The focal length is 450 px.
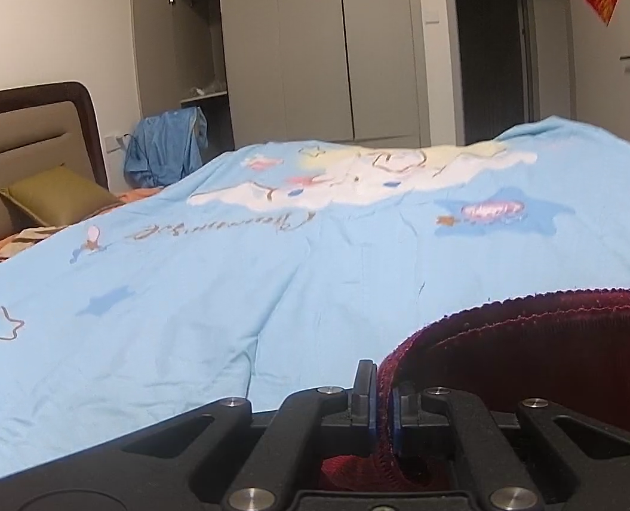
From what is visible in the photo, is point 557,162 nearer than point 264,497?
No

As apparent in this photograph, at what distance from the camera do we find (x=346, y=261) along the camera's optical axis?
26.15 inches

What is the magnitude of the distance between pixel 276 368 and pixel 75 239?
2.366 ft

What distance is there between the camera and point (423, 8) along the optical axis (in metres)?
2.457

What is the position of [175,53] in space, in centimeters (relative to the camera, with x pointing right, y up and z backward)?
(-107.6, 147.4, -297.1)

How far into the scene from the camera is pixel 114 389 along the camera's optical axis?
1.349 feet

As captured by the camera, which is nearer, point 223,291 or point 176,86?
point 223,291

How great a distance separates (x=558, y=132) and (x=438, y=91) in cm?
148.2

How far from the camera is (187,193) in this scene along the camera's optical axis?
4.135 feet

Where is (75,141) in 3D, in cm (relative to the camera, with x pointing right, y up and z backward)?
(-115.3, 53.2, -185.9)

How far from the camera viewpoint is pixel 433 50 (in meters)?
2.539

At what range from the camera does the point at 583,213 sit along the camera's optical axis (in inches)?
26.73

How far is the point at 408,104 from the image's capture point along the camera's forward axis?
8.788 feet

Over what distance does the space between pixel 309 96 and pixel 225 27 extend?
31.43 inches

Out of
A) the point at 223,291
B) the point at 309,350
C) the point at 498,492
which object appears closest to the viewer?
the point at 498,492

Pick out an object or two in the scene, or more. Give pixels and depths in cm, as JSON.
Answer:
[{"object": "blue bed", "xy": [319, 282], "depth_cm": 59.9}]

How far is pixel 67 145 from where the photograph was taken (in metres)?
1.811

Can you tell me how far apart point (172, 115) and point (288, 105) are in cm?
75.7
